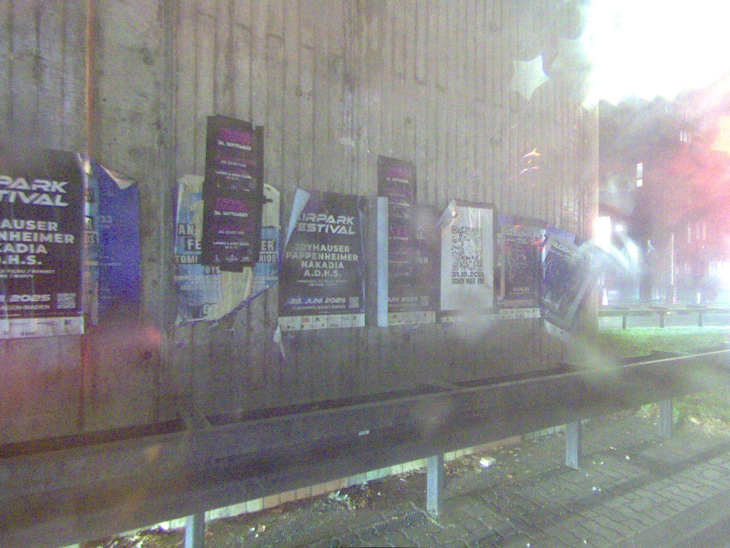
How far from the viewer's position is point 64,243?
7.11 feet

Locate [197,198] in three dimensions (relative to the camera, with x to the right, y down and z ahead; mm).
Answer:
(-902, -389, 2453)

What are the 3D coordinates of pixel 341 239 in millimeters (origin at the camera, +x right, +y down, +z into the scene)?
(-149, -210, 2892)

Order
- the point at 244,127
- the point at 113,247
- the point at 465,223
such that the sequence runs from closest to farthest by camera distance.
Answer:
the point at 113,247, the point at 244,127, the point at 465,223

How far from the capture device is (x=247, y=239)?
101 inches

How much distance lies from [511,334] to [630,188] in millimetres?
47330

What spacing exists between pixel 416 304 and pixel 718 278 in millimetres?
59458

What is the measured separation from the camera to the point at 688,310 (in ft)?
42.3

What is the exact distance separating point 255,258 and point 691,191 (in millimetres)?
56040

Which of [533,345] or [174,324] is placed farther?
[533,345]

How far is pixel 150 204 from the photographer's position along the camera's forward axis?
239cm

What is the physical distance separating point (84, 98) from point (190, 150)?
20.3 inches

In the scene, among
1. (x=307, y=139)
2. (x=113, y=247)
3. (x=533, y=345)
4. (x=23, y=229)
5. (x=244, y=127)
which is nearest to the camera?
(x=23, y=229)

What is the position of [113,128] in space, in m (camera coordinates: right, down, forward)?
(-1.27, -0.71, 2.31)

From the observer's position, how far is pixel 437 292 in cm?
335

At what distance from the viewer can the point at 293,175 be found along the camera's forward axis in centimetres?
275

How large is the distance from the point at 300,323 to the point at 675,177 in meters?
52.9

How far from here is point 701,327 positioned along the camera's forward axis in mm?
11242

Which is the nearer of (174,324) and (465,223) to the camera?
(174,324)

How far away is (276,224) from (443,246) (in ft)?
4.33

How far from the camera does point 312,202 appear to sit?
281cm

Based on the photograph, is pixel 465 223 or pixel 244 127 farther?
pixel 465 223

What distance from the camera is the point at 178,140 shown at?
243 centimetres
